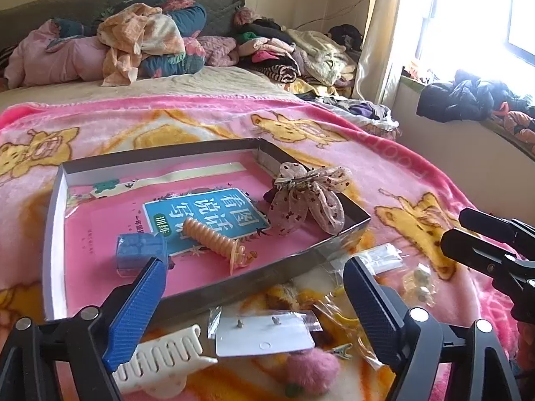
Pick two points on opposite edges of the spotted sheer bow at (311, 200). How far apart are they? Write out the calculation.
Actual size ≈ 7.0 cm
Endpoints: (273, 197), (341, 203)
Size in the image = sqrt((341 - 273)^2 + (203 - 197)^2) = 68 px
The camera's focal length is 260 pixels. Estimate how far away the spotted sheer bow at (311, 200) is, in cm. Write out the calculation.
Depth = focal length * actual size / size in the image = 260 * 7.0 / 68 = 26.8 cm
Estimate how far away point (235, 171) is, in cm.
37.5
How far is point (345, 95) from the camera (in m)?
1.78
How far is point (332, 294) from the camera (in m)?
0.20
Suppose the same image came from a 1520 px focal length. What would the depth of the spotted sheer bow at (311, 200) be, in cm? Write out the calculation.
Depth = focal length * actual size / size in the image = 1520 * 7.0 / 68 = 156.5 cm
